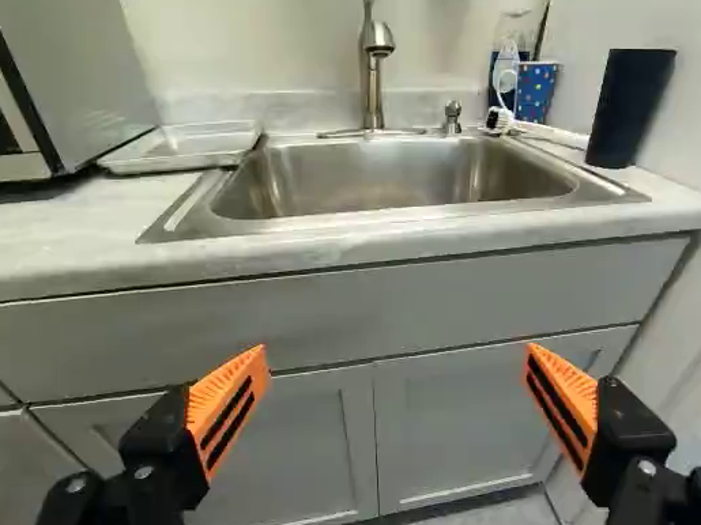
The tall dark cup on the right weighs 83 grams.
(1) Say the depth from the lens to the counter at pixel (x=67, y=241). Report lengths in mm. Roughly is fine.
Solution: 396
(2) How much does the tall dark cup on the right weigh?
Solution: It weighs 83 grams.
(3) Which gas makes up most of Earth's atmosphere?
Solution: Nitrogen makes up most of Earth's atmosphere.
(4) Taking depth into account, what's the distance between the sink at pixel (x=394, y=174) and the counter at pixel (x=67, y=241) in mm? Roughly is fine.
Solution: 605
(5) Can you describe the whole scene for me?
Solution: You are facing a kitchen counter with a stainless steel sink and a metal faucet. A clear tray sits to the left of the sink beside a boxy appliance, while a dotted cup and a tall dark cup stand on the right. Grey cabinets fill the space below the counter.
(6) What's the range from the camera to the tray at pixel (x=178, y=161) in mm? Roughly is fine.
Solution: 584
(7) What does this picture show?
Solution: It shows a metal sink set into a light countertop above grey cabinets, with a few items around it and your two orange-tipped gripper fingers in front.
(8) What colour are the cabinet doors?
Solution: The cabinet doors are grey.
